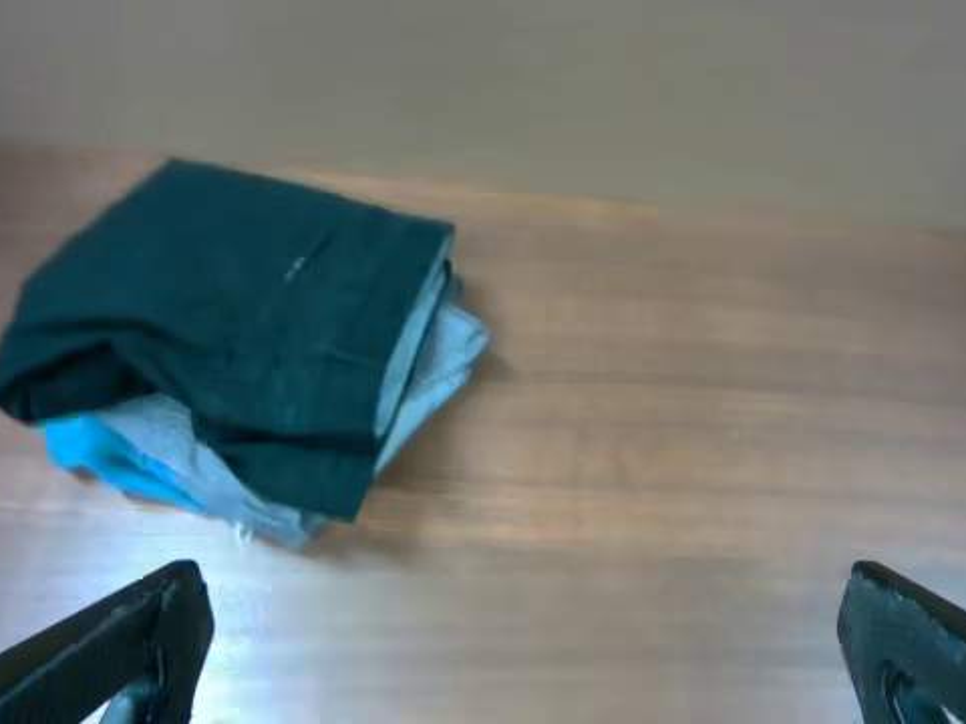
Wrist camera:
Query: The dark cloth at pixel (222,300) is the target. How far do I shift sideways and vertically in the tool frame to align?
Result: To line the gripper up with the dark cloth at pixel (222,300) in its own frame, it should move 21.0 cm to the left and 8.4 cm down.
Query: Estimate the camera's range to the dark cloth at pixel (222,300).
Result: Along the camera's viewing axis, the dark cloth at pixel (222,300) is 44.3 cm out.
